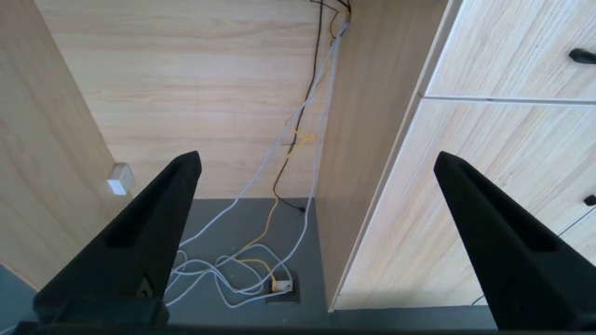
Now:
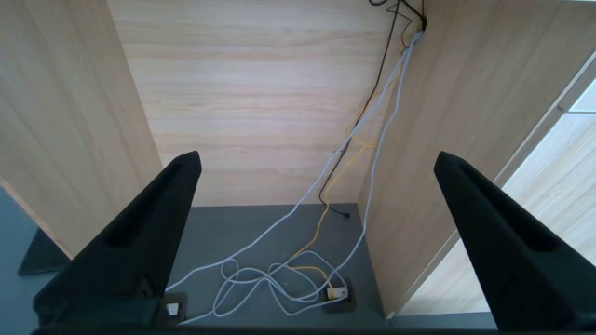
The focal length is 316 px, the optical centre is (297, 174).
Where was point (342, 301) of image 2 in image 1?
[285, 294]
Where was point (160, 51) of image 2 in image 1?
[92, 42]
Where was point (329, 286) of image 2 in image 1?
[272, 278]
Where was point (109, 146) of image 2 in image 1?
[31, 134]
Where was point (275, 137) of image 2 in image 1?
[220, 129]
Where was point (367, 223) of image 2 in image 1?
[319, 218]
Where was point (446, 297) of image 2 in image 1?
[378, 291]
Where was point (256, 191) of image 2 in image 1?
[211, 184]
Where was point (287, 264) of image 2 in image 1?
[235, 257]
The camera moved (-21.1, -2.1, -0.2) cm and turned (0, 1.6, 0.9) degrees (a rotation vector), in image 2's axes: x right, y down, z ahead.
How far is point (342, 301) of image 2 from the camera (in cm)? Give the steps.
Match in image 1: (285, 294)
Lens distortion: small
With the camera's turn undone = (285, 294) rotated by (0, -1.6, -0.9) degrees = (278, 294)
Shift in x = 278 - 342 = -64 px
Pixels from centre = 278 - 297 = -19 px
Depth = (focal length * move right - pixels from centre * move ahead) / shift = (316 * (-21.1) - (-19) * (-0.2)) / (-64) = (-6667.6 - 3.8) / (-64) = -6671.4 / (-64) = 104.2 cm
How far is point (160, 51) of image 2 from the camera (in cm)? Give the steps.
Match in image 1: (92, 42)
Lens distortion: small
With the camera's turn undone = (92, 42) rotated by (0, -1.6, -0.9) degrees = (77, 43)
Shift in x = 77 - 160 = -83 px
Pixels from centre = 77 - 297 = -220 px
Depth = (focal length * move right - pixels from centre * move ahead) / shift = (316 * (-21.1) - (-220) * (-0.2)) / (-83) = (-6667.6 - 44) / (-83) = -6711.6 / (-83) = 80.9 cm
